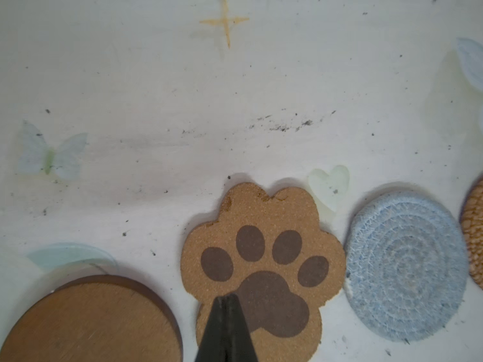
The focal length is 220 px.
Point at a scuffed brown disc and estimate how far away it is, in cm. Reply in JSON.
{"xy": [98, 334], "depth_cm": 13.4}
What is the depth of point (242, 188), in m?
0.152
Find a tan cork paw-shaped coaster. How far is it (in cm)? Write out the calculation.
Position in the image: (263, 254)
Edges: (184, 243), (334, 295)
Apparent span = √((334 − 184)² + (295 − 243)²) = 159 px
Real span ≈ 11.5 cm
Distance from the camera = focal length × real span / apparent span = 220 × 11.5 / 159 = 15.9 cm
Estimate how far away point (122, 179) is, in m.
0.147
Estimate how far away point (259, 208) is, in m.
0.154
